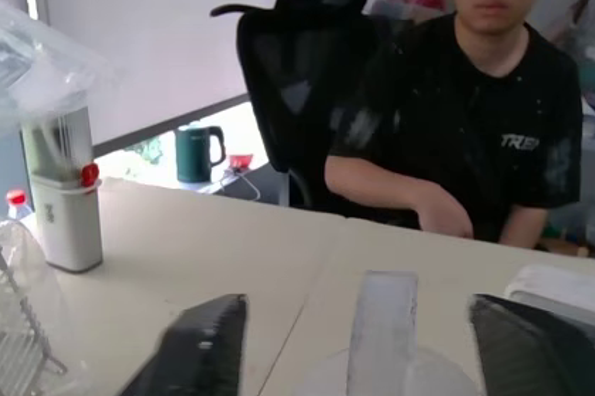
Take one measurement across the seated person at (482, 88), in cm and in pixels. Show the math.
Physical size ≈ 37.9 cm
Edges: (357, 88), (580, 88)
Size in pixels = 580 − 357 = 223 px
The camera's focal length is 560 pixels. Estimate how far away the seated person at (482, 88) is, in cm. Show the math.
Distance = focal length × physical size / size in pixels = 560 × 37.9 / 223 = 95.2 cm
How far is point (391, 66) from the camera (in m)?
0.96
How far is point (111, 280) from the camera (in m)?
0.60
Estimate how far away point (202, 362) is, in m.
0.07
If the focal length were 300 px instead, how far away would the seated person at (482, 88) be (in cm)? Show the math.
Distance = focal length × physical size / size in pixels = 300 × 37.9 / 223 = 51.0 cm
